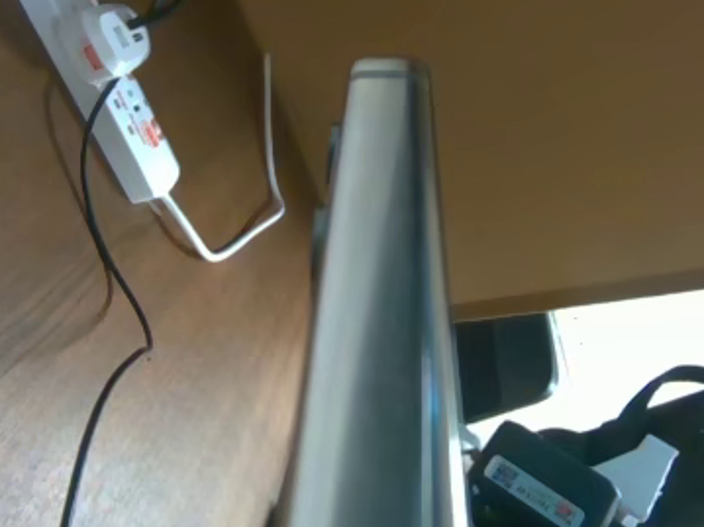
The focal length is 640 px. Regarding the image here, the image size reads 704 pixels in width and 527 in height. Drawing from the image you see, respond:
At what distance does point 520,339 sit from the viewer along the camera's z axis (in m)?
2.113

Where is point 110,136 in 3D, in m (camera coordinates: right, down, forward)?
(-0.191, -0.101, 0.521)

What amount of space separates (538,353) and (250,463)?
1.628 metres

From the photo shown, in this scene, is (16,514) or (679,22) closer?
(16,514)

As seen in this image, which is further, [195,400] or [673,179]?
[673,179]

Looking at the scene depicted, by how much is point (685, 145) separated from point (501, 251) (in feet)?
0.952

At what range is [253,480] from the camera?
2.077 ft

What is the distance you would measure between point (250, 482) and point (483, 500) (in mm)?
465

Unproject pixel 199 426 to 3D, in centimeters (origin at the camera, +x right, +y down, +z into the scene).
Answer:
(-13.4, 14.4, 57.1)

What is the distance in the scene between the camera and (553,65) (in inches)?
31.19

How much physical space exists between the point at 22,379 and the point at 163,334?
15.1cm

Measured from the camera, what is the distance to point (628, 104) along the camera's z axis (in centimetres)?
79.1

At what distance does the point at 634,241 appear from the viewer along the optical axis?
88.0cm

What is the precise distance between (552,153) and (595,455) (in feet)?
2.116

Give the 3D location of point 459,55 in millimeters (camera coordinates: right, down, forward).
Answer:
(141, -269, 820)

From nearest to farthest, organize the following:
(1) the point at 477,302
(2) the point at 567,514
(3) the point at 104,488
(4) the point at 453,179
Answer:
1. (2) the point at 567,514
2. (3) the point at 104,488
3. (4) the point at 453,179
4. (1) the point at 477,302

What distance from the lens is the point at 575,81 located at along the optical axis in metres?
0.794

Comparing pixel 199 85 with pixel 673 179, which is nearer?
pixel 199 85

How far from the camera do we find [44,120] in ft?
1.579

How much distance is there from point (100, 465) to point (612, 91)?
70.5 cm

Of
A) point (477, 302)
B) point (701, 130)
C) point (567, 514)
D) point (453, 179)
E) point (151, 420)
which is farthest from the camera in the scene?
point (477, 302)

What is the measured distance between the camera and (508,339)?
212.6 centimetres

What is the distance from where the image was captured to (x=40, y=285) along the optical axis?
1.448 feet
